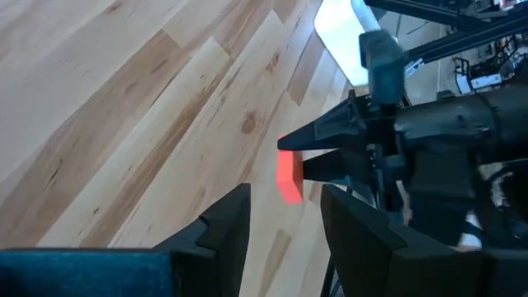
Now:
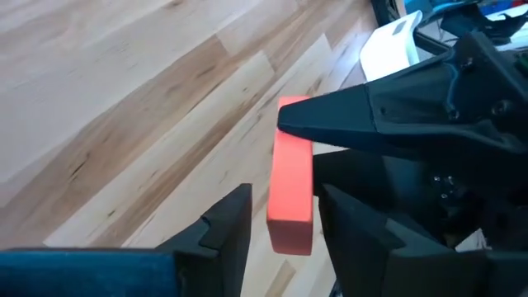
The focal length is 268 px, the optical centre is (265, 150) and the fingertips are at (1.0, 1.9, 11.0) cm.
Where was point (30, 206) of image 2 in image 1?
[17, 215]
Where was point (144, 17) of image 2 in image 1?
[87, 24]
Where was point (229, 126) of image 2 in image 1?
[195, 113]
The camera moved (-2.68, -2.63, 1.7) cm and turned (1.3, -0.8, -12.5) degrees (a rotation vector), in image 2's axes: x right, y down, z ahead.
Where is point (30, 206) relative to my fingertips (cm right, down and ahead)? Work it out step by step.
In image 1: (17, 215)
Lens distortion: small
Corrected for the turn = (17, 215) rotated by (-1.3, 0.8, 12.5) degrees = (14, 166)
Shift in y = 166 − 206 = -40 px
Pixels from centre = 166 − 150 = 16 px
Depth = (focal length × move down − pixels from centre × move ahead) ÷ shift = (268 × (-2.63) − 16 × 1.7) ÷ (-40) = (-704.84 − 27.2) ÷ (-40) = -732.04 ÷ (-40) = 18.3 cm
Right of the camera ≈ -16.3 cm
Down from the camera ≈ 3.9 cm
Offset = (right, down, depth) − fingertips = (-16.3, 3.9, 18.3) − (1.0, 1.9, 11.0) = (-17.3, 2.0, 7.3) cm
Between the fingers? no
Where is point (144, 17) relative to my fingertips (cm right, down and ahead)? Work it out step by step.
In image 1: (87, 24)
Lens distortion: small
Corrected for the turn = (87, 24) rotated by (-1.3, 0.8, 12.5) degrees = (124, -2)
Shift in x = 124 − 144 = -20 px
Pixels from centre = 124 − 265 = -141 px
Depth = (focal length × move right − pixels from centre × move ahead) ÷ shift = (268 × (-2.68) − (-141) × 1.7) ÷ (-20) = (-718.24 − (-239.7)) ÷ (-20) = -478.54 ÷ (-20) = 23.9 cm
Right of the camera ≈ -10.9 cm
Down from the camera ≈ -12.0 cm
Offset = (right, down, depth) − fingertips = (-10.9, -12.0, 23.9) − (1.0, 1.9, 11.0) = (-11.9, -13.9, 12.9) cm
Between the fingers? no
